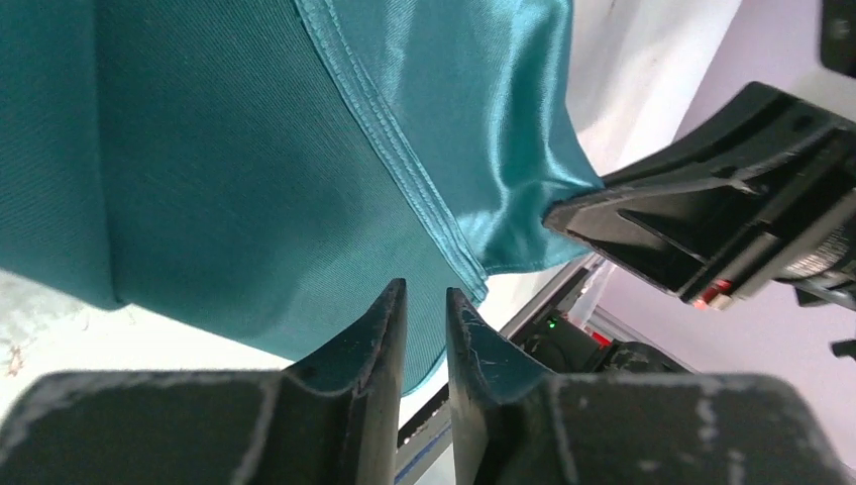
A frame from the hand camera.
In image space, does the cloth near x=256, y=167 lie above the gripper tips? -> Yes
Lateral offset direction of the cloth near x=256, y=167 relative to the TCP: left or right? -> Left
